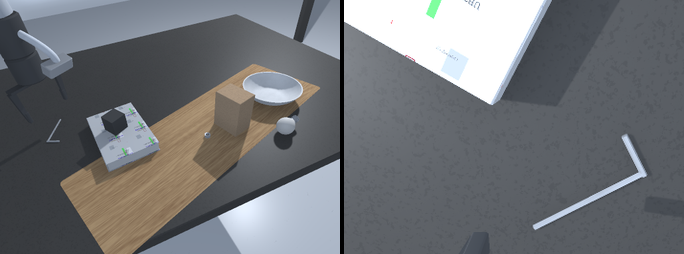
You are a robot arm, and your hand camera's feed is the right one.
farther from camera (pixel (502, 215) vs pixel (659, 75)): pixel (502, 215)
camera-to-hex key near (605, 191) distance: 183 millimetres
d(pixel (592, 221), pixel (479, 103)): 112 millimetres
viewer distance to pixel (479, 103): 185 millimetres
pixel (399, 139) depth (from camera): 197 millimetres
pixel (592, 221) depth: 193 millimetres
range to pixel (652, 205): 184 millimetres
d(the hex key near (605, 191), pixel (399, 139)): 140 millimetres
